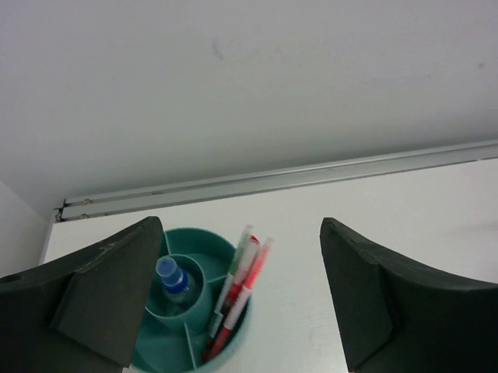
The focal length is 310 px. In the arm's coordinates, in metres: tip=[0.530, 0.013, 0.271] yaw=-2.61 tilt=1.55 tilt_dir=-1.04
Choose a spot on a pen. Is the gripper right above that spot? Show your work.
Pen: pixel (244, 294)
Spot straight below the gripper: (254, 343)
Offset right in the picture ≈ -0.007 m
Offset up in the picture ≈ 0.024 m
Picture right, in the arm's axes = (cos(yaw), sin(yaw)) = (cos(-2.61), sin(-2.61)) = (-0.862, -0.507)
Picture up, in the arm's axes = (-sin(yaw), cos(yaw)) = (0.507, -0.862)
Move = offset right × picture right + offset up × picture up = -0.007 × (-0.862, -0.507) + 0.024 × (0.507, -0.862) = (0.018, -0.017) m
Target = tip + move = (0.530, 0.013) + (0.018, -0.017) = (0.548, -0.004) m
Distance to move = √(0.018² + (-0.017)²) = 0.025 m
Lined up (within 0.02 m)? 0.025 ≥ 0.02, so no
